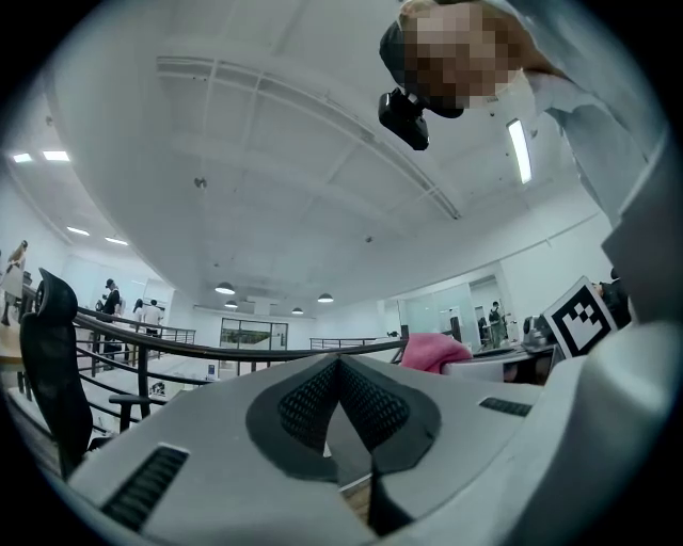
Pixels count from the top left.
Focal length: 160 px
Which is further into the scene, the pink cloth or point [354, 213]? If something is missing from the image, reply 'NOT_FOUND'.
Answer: point [354, 213]
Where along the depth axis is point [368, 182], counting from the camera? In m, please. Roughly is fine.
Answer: About 2.6 m.
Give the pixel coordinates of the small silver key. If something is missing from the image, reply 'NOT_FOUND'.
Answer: NOT_FOUND
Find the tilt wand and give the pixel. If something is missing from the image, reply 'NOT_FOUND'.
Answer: NOT_FOUND
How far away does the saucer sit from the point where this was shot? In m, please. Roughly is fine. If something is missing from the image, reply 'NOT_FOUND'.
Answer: NOT_FOUND
